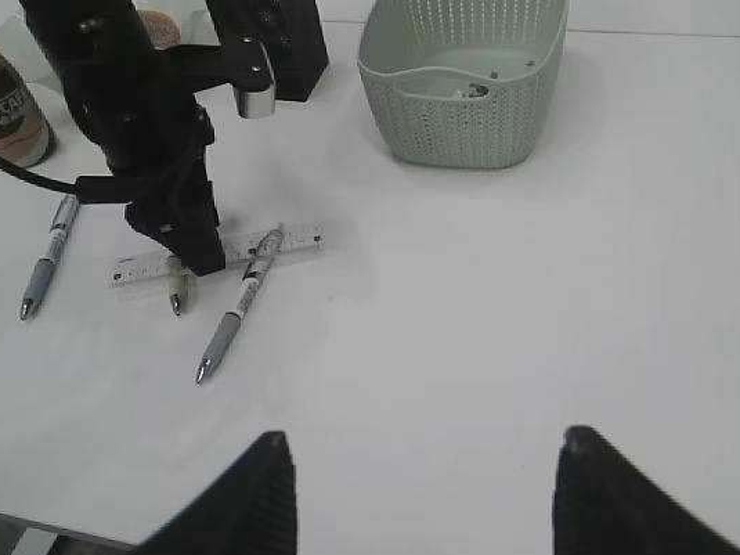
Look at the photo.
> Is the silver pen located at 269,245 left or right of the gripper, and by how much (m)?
Left by 0.109 meters
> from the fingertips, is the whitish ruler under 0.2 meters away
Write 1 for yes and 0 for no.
0
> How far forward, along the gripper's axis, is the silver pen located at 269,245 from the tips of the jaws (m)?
About 0.398 meters
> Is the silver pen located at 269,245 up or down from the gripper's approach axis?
Down
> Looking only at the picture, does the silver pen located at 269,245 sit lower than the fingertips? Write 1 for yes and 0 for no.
0
